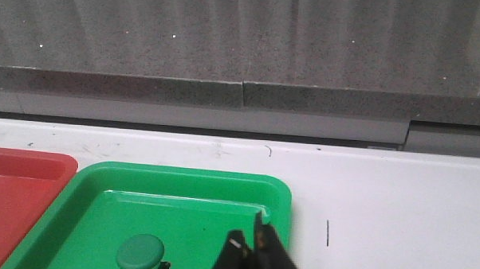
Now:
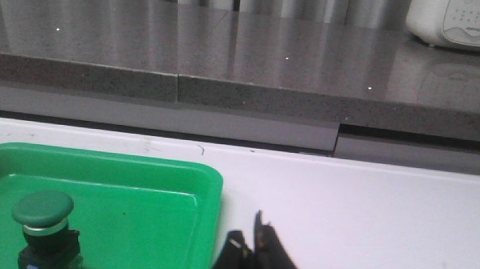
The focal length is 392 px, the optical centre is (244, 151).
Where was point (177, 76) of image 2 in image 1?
[242, 84]
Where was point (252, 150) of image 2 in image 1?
[319, 148]
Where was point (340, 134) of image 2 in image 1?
[411, 128]
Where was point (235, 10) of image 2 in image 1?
out of view
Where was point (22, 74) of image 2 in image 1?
[104, 89]
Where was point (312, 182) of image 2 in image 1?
[380, 184]
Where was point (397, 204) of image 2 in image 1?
[471, 208]
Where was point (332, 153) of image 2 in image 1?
[403, 147]
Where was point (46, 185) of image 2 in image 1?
[136, 200]
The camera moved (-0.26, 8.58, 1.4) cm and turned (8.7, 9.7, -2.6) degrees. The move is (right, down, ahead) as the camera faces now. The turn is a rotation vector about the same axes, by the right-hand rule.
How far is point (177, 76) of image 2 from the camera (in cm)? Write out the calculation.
Match in image 1: (242, 84)
Lens distortion: small
With the camera's turn undone = (242, 84) rotated by (-8.7, -9.7, 2.6) degrees = (177, 142)
Parallax in y = 142 − 76 = 66 px
Pixels from centre = 142 − 151 = -9 px
Depth = (focal length × move down − pixels from centre × move ahead) / parallax = (392 × 8.58 − (-9) × 1.4) / 66 = (3363.36 − (-12.6)) / 66 = 3375.96 / 66 = 51.2 cm
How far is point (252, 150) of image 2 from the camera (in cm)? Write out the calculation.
Match in image 1: (319, 148)
Lens distortion: small
With the camera's turn undone = (319, 148) rotated by (-8.7, -9.7, 2.6) degrees = (251, 209)
Parallax in y = 209 − 150 = 59 px
Pixels from centre = 209 − 151 = 58 px
Depth = (focal length × move down − pixels from centre × move ahead) / parallax = (392 × 8.58 − 58 × 1.4) / 59 = (3363.36 − 81.2) / 59 = 3282.16 / 59 = 55.6 cm
